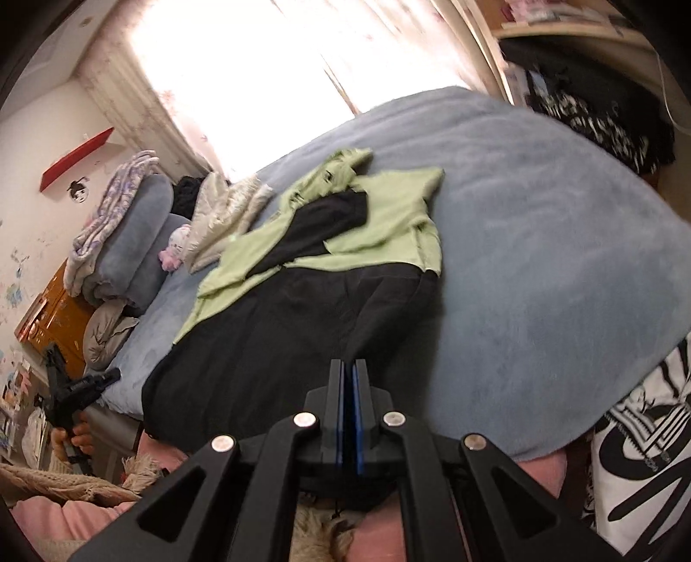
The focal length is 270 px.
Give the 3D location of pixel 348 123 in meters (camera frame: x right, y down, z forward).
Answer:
(0.010, -0.842, 1.077)

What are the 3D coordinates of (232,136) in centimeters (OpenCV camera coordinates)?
(-69.9, -99.3, 129.6)

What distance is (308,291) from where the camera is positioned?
35.8 cm

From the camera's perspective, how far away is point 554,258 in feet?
0.674

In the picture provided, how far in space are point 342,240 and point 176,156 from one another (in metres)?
1.720

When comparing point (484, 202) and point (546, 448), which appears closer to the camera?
point (546, 448)

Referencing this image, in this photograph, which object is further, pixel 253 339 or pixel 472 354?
pixel 253 339

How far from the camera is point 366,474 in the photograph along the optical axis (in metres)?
0.063

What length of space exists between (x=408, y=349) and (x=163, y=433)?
400 millimetres

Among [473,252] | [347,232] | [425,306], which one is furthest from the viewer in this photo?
[347,232]

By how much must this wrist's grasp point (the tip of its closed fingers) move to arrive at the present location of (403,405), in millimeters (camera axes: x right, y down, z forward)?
(43, 47, 62)

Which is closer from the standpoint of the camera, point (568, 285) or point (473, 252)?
point (568, 285)

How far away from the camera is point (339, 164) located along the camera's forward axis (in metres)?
0.569

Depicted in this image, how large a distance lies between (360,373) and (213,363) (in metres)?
0.323

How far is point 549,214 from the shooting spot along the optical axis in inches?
9.66

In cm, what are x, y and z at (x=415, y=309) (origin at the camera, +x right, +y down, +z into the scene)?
(6.1, 1.0, 22.9)

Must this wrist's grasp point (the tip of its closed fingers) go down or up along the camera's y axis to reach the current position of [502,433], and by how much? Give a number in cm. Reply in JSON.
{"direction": "down", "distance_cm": 5.6}

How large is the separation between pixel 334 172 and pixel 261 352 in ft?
1.514

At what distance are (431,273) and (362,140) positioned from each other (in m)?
0.718

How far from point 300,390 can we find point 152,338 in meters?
0.656

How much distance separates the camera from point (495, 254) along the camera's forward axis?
0.256 meters

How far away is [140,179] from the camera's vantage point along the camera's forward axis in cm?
81.0

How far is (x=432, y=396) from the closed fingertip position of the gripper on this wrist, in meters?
0.094

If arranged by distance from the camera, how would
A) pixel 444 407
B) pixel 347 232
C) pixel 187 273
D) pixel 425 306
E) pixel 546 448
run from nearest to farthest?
pixel 546 448 → pixel 444 407 → pixel 425 306 → pixel 347 232 → pixel 187 273

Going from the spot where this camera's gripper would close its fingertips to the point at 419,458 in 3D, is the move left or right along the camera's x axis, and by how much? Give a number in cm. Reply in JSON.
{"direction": "right", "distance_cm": 1.8}

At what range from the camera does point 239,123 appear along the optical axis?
1.238 meters

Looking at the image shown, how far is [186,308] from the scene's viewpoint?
2.023ft
